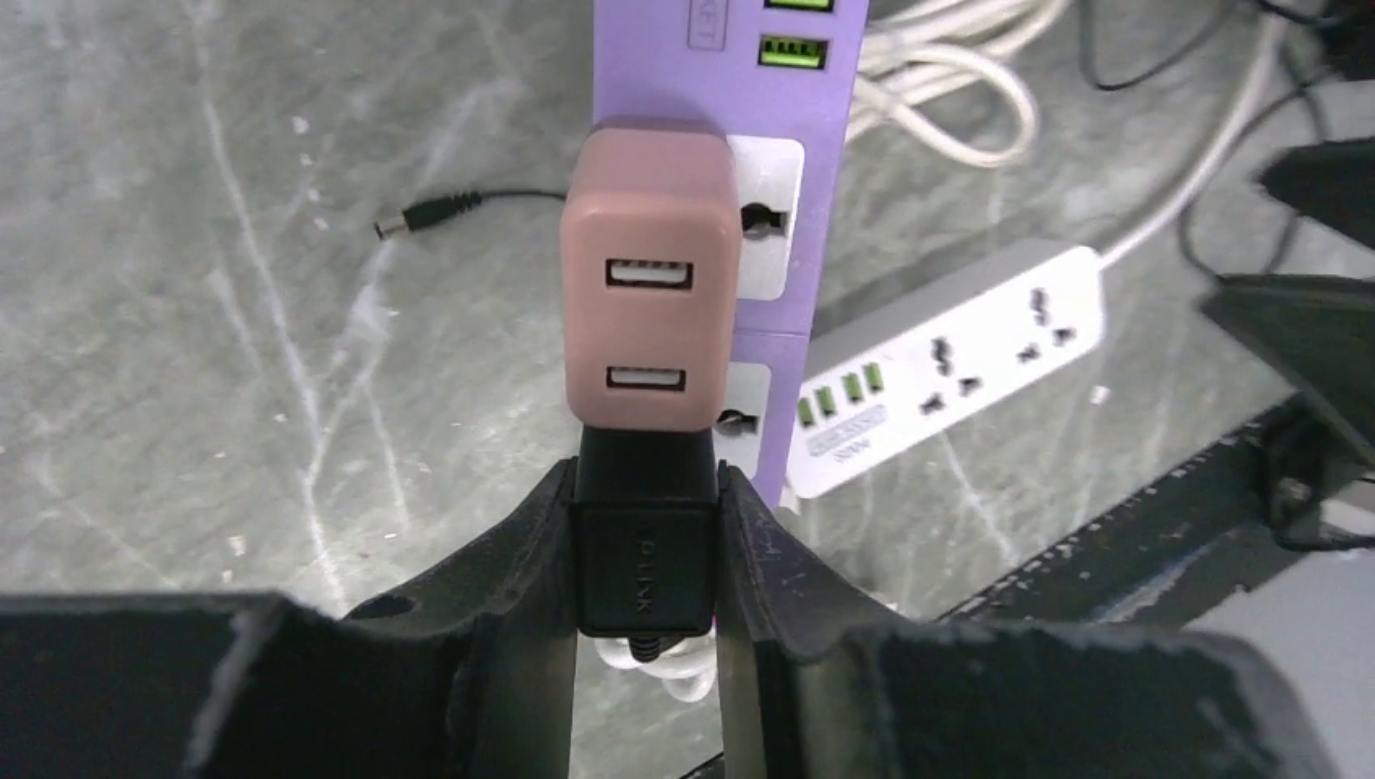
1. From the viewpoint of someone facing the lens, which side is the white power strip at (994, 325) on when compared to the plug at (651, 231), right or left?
Left.
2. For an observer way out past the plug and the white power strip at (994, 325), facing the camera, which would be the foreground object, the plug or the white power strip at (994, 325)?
The white power strip.
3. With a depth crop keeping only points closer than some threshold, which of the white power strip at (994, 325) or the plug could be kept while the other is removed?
The plug.
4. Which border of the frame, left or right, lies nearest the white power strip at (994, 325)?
Right.
